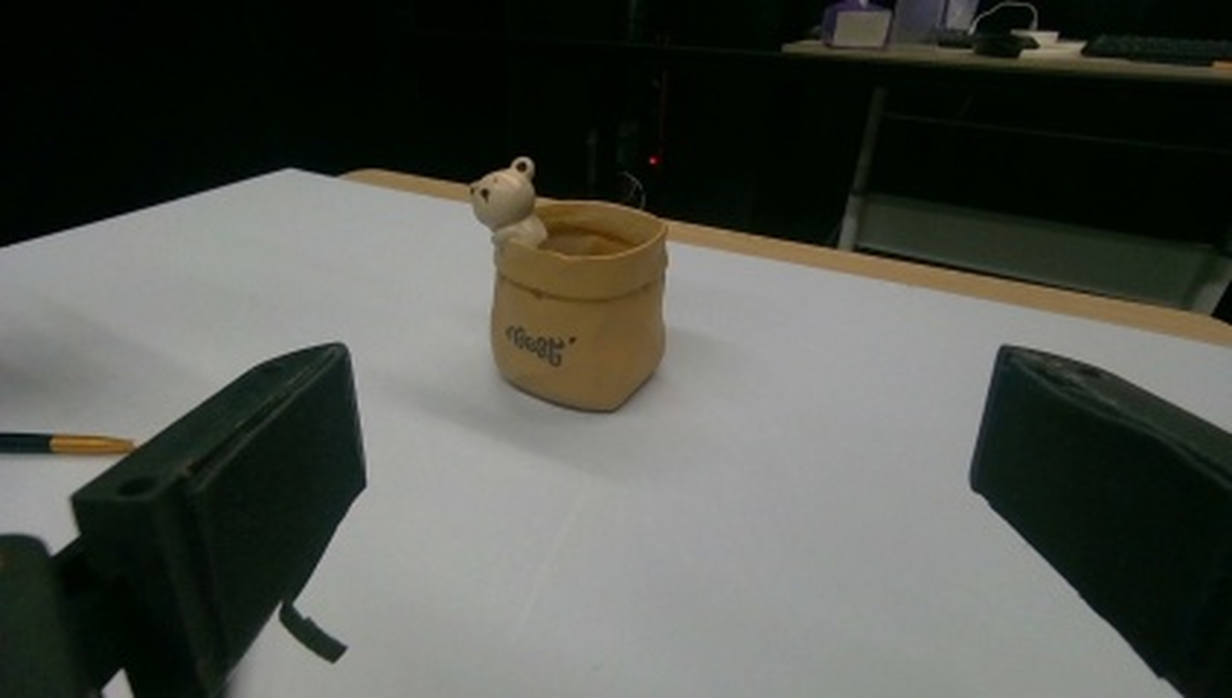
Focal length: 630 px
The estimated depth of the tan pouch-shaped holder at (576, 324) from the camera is 26.6 cm.
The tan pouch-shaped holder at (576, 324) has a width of 7.5 cm.
